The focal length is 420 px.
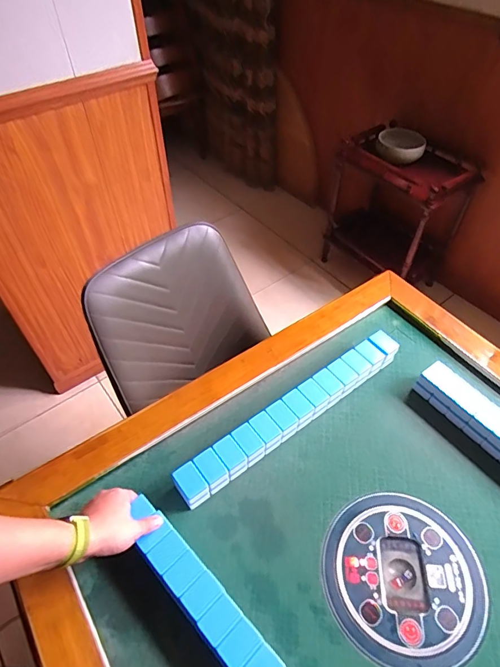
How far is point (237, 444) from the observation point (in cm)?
68.5

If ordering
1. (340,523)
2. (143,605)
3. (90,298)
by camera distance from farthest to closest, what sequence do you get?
(90,298), (340,523), (143,605)

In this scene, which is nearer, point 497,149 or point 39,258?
point 39,258

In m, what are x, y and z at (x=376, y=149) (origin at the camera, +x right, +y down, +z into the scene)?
(0.483, -0.706, 1.611)

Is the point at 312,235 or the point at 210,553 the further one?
the point at 312,235

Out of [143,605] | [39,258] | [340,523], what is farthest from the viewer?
[39,258]

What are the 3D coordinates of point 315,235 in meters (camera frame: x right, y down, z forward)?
(0.315, -0.476, 2.035)

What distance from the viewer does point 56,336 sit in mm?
1483

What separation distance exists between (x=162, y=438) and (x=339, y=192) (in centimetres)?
139.2

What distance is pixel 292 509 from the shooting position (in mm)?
673

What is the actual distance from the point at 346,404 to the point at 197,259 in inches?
16.76

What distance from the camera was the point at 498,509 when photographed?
667 millimetres

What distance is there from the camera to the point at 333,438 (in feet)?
2.44

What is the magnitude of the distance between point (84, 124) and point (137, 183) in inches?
8.26

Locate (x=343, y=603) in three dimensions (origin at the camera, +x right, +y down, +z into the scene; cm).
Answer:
(13.2, 37.8, 58.9)

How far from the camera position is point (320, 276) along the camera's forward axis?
2031mm

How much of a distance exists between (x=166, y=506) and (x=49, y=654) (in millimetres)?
226

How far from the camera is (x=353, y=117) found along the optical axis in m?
1.99

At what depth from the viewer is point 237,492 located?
688 mm

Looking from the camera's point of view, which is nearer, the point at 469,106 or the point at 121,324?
the point at 121,324

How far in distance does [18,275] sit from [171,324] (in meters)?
0.67

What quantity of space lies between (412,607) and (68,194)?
119.7 cm

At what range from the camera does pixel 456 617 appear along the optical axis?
0.57 m
